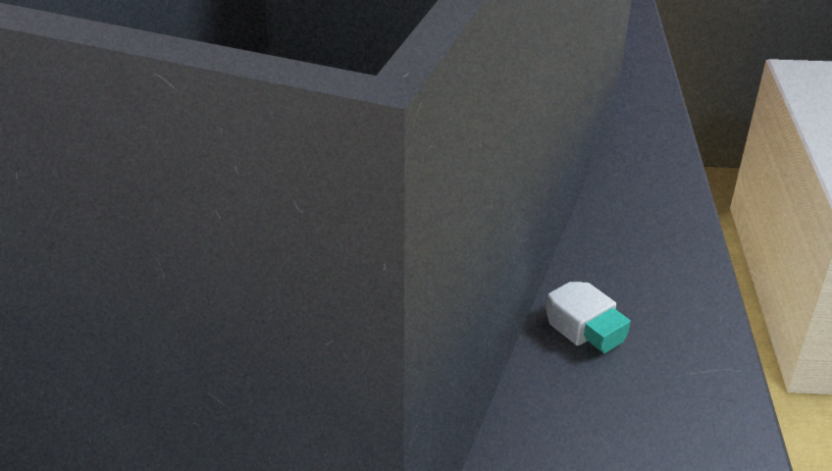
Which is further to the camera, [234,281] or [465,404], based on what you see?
[465,404]

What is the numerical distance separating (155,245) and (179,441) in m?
0.072

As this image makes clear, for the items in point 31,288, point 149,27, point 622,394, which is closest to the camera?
point 31,288

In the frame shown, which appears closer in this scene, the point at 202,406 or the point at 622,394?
the point at 202,406

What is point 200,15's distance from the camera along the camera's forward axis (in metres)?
0.493

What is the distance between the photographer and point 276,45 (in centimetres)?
56.6

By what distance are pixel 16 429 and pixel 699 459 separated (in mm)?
222

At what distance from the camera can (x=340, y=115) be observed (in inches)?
8.16

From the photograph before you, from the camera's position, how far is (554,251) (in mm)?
437

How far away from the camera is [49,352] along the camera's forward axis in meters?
0.293

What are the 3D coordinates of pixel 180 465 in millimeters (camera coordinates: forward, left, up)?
(303, 69, -67)

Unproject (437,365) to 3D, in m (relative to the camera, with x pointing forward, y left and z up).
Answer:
(0.276, -0.006, -0.035)

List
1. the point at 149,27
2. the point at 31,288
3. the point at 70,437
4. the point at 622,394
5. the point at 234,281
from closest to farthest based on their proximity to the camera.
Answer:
the point at 234,281
the point at 31,288
the point at 70,437
the point at 622,394
the point at 149,27

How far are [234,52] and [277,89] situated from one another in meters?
0.016

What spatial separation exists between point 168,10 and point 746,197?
60.30 inches

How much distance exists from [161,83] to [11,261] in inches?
3.38

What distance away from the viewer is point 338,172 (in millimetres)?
216

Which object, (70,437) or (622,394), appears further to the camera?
(622,394)

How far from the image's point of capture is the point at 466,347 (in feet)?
1.010

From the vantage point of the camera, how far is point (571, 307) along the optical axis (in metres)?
0.392

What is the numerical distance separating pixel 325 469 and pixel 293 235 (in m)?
0.079

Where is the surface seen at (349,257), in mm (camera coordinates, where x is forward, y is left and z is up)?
(230, 15, -5)

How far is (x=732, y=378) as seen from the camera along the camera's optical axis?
381 millimetres
